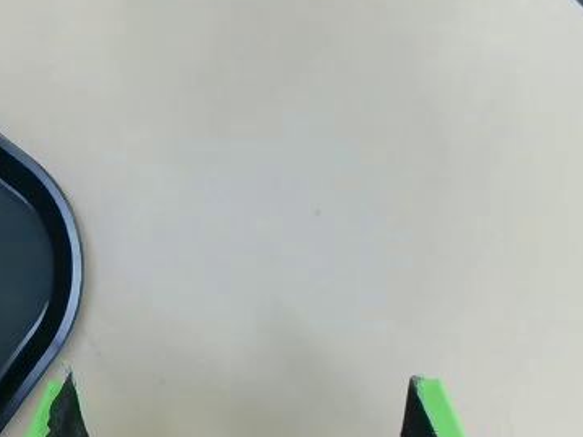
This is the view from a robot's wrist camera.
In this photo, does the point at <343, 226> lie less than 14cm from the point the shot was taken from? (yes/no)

no

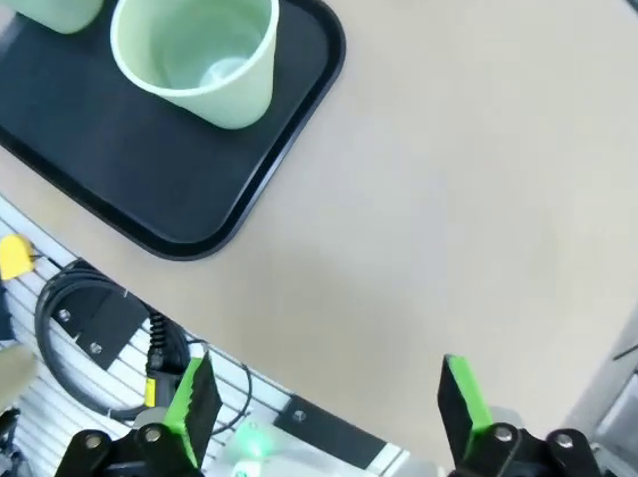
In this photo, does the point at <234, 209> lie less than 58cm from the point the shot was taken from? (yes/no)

yes

